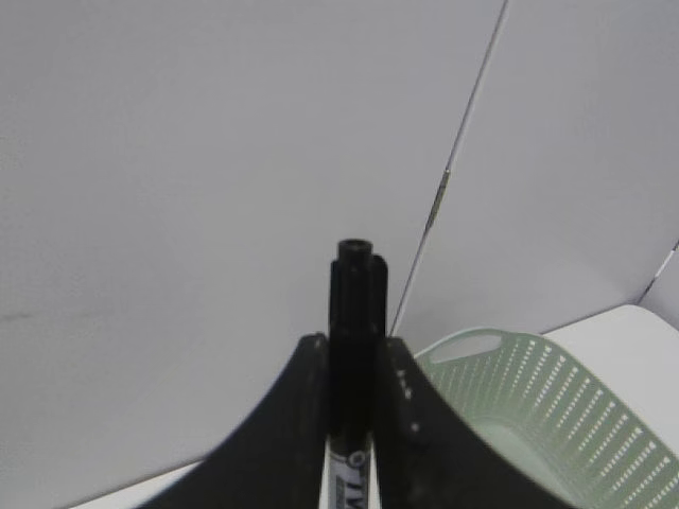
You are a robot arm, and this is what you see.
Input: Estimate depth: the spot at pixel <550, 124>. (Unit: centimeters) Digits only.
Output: 35.8
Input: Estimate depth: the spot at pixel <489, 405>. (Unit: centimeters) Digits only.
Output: 44.2
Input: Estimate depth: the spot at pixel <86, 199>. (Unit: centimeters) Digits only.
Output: 22.6
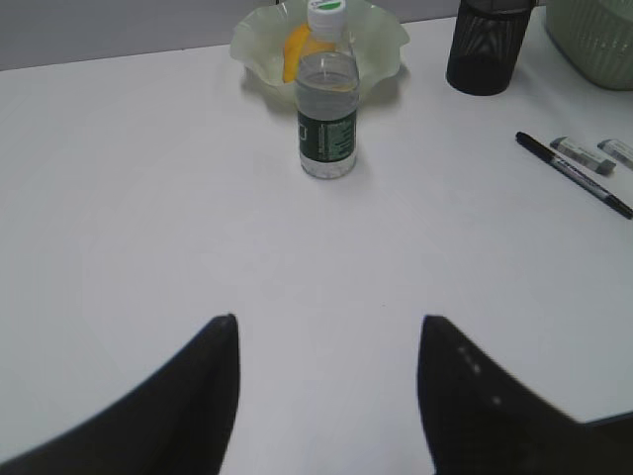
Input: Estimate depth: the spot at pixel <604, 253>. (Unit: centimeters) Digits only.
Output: 43.5
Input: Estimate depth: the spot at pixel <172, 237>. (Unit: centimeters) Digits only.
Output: 45.4
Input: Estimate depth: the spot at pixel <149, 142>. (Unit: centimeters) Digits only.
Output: 54.5
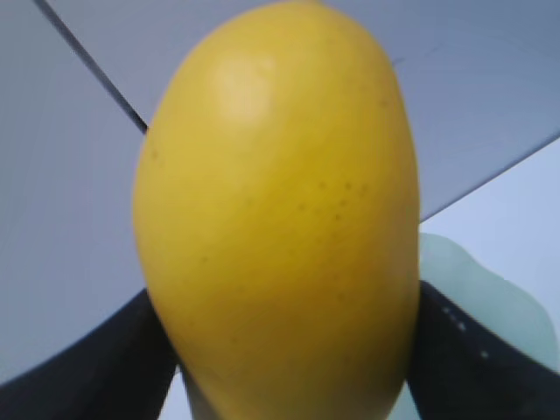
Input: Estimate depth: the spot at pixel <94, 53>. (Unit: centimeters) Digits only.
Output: 20.6
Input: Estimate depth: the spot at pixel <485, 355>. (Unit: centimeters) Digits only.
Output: 7.9
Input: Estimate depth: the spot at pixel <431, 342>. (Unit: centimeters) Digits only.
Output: 9.7
